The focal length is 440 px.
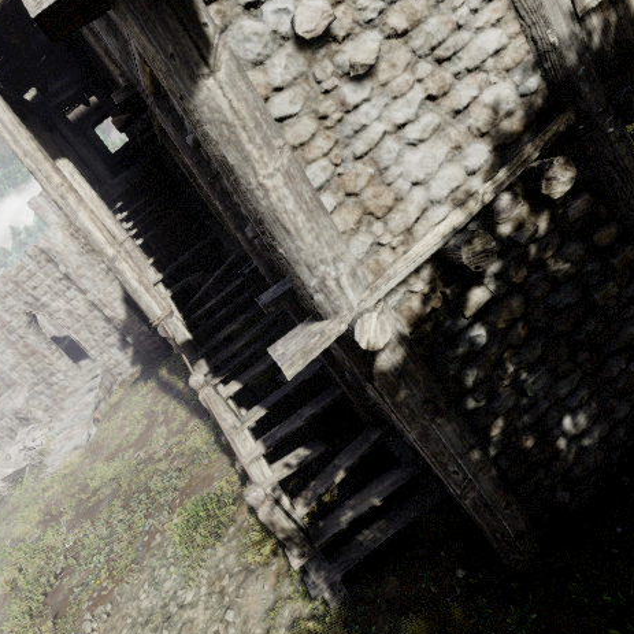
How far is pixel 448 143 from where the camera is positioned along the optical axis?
3.63m

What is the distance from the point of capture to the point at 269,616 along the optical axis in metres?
6.24

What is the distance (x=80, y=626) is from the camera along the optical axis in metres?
8.60

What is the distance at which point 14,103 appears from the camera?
779 cm

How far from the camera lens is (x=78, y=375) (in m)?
21.8

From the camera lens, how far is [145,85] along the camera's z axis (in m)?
4.71

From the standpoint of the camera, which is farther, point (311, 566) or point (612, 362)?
point (311, 566)

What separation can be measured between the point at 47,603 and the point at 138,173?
10934 mm

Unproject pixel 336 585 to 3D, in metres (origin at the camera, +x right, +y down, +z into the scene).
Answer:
(0.25, 3.69, 6.02)

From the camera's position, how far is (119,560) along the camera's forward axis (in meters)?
9.69

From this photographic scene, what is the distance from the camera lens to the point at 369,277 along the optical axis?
3.59 m

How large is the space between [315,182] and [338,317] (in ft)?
3.44

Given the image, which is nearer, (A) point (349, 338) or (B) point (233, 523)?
(A) point (349, 338)

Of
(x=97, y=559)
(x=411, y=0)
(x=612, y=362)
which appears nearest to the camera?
(x=411, y=0)

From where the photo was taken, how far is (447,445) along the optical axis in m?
3.95

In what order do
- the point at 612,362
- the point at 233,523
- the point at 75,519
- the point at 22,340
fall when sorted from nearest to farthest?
the point at 612,362 < the point at 233,523 < the point at 75,519 < the point at 22,340

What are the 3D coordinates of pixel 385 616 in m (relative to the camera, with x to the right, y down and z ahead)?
(0.83, 3.70, 5.44)

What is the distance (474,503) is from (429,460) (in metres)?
0.63

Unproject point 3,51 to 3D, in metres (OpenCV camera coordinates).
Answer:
(-6.08, -5.14, 8.12)

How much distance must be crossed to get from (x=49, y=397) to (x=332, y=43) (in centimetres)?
2518

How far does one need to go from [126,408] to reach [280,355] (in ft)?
58.5

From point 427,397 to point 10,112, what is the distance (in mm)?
7713

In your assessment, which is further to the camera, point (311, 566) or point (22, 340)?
point (22, 340)
